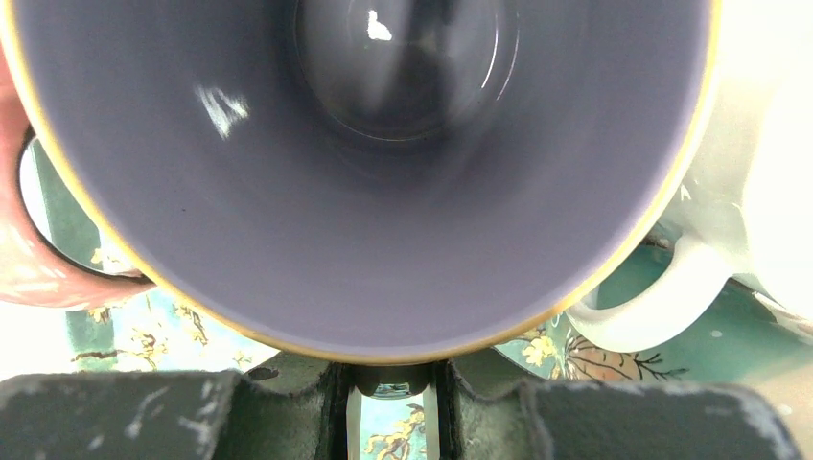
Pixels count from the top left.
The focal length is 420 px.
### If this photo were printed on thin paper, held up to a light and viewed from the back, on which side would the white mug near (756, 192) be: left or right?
left

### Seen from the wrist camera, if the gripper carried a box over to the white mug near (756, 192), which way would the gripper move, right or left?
right

